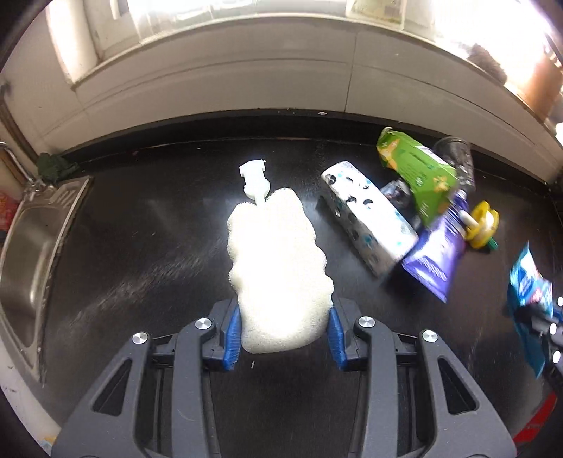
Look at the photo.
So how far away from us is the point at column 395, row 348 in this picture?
about 2.5 inches
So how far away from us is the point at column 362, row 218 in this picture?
about 7.3 inches
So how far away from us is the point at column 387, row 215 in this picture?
about 7.3 inches
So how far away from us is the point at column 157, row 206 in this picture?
about 9.2 inches
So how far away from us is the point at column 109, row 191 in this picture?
about 10.0 inches
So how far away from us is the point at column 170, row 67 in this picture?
about 7.7 inches
